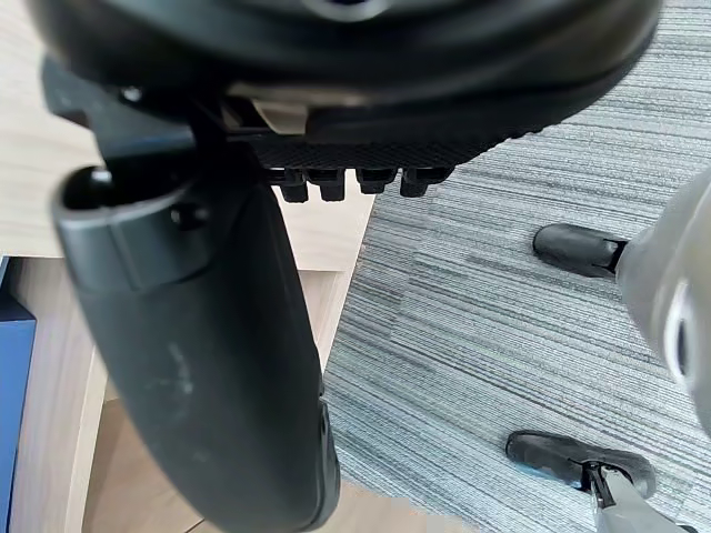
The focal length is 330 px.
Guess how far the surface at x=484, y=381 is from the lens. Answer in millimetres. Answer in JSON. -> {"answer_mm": 561}
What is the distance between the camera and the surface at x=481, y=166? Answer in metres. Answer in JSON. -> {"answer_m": 0.573}
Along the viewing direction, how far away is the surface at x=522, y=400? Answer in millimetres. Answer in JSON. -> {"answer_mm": 536}
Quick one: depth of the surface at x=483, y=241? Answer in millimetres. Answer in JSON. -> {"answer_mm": 568}
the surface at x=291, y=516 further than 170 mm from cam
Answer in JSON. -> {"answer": false}
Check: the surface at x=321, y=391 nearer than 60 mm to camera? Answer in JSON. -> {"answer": false}
